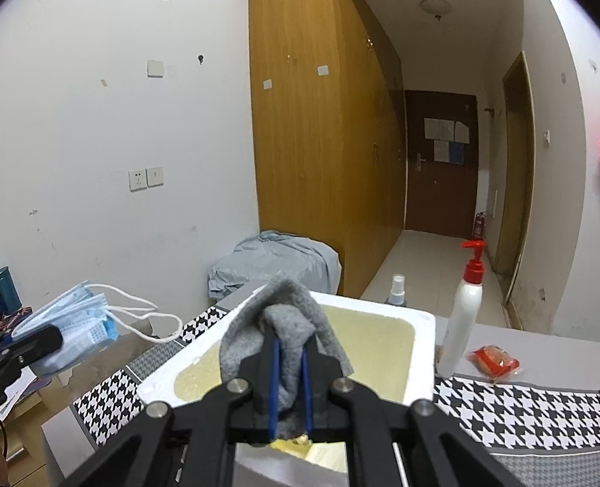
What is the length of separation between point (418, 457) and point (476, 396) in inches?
13.35

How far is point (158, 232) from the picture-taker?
1.07 m

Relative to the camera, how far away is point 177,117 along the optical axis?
1.05 meters

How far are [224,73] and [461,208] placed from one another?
332.0 centimetres

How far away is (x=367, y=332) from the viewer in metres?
0.22

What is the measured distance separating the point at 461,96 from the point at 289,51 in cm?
281.6

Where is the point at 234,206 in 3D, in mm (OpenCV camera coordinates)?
(-376, -221, 1494)

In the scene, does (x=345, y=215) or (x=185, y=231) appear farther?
(x=345, y=215)

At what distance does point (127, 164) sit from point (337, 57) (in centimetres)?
114.1

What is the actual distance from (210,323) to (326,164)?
1116 millimetres

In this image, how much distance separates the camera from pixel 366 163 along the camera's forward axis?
1.69m

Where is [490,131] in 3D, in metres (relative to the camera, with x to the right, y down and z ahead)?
(2.487, -1.516, 2.556)

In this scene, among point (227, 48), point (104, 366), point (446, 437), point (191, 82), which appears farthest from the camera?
point (227, 48)

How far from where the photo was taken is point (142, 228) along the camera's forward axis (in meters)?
0.99

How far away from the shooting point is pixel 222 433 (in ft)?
0.17

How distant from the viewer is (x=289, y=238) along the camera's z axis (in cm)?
156.2

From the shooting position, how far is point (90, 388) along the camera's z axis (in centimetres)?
73.2

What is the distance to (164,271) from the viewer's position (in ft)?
3.68

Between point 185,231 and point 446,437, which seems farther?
point 185,231

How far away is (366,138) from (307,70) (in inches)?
23.97

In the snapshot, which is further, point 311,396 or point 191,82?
point 191,82

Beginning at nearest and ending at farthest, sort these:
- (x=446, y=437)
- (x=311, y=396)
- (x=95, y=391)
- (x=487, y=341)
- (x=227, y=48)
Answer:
(x=446, y=437) < (x=311, y=396) < (x=95, y=391) < (x=487, y=341) < (x=227, y=48)

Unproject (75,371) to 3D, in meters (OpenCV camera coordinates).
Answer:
(-0.935, 0.508, 0.696)
